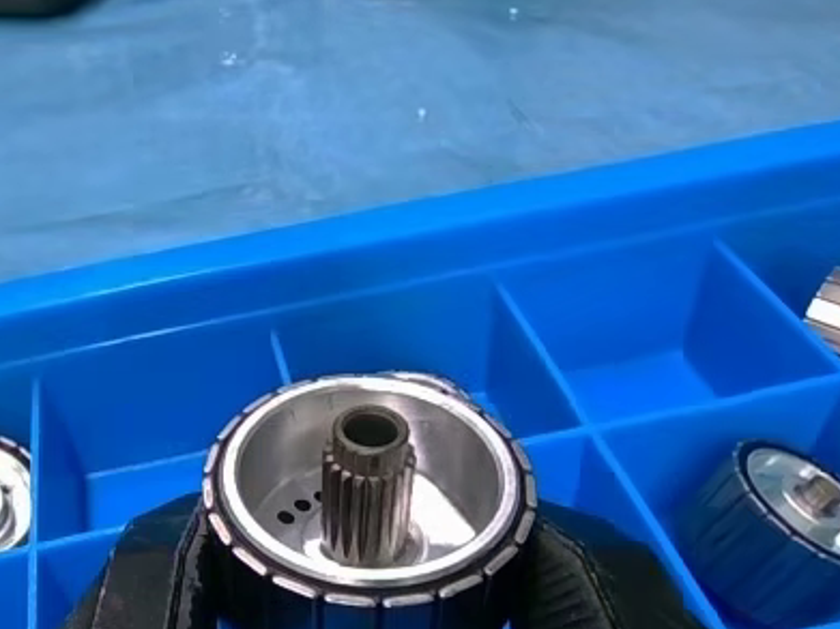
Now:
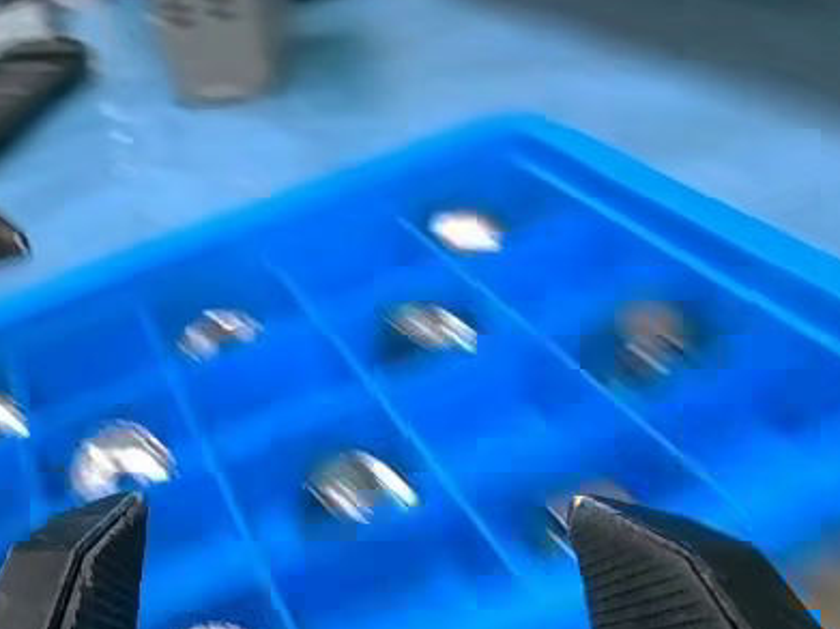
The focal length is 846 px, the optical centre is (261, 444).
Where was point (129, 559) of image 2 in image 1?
on the gripper
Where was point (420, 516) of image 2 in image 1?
out of view
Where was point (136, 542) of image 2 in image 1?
on the gripper
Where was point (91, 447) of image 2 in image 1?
out of view
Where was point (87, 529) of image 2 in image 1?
on the gripper
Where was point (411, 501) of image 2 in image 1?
out of view
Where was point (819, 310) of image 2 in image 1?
out of view
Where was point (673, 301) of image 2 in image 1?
out of view
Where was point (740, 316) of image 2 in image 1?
out of view
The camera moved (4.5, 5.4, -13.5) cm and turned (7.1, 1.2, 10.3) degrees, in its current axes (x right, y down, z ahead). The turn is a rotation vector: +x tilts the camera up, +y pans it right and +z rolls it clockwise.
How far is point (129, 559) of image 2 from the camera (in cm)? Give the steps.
In image 1: it moves with the camera, so can't triangulate
Depth ≈ 9.4 cm
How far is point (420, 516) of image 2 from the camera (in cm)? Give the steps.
In image 1: out of view, so can't triangulate
Depth ≈ 23.0 cm
